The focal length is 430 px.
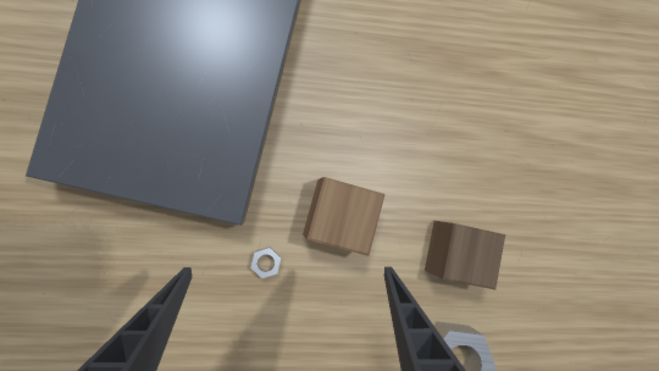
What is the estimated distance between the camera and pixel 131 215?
256mm

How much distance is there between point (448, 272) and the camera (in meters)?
0.247

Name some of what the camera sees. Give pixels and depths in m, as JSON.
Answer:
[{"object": "box", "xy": [171, 78], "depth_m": 0.232}, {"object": "nut", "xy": [259, 269], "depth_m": 0.258}, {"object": "block", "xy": [343, 216], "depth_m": 0.237}, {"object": "cube", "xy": [465, 254], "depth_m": 0.249}]

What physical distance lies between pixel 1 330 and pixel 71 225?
0.068 metres

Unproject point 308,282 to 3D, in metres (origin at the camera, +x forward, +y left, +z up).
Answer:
(0.269, 0.013, -0.060)

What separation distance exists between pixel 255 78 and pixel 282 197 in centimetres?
7.4

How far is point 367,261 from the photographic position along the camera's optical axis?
27.5 cm

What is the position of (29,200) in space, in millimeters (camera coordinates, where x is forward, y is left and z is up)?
(249, 172, -9)

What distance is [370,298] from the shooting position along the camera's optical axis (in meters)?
0.274

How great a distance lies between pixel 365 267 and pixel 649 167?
0.706 ft

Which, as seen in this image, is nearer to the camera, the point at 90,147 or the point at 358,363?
the point at 90,147

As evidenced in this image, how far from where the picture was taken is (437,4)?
285mm

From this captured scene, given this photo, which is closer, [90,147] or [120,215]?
[90,147]

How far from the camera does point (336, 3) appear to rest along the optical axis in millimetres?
276

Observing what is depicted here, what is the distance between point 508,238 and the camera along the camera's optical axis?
0.944ft

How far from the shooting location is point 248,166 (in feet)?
0.774

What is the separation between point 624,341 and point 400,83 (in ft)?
0.763
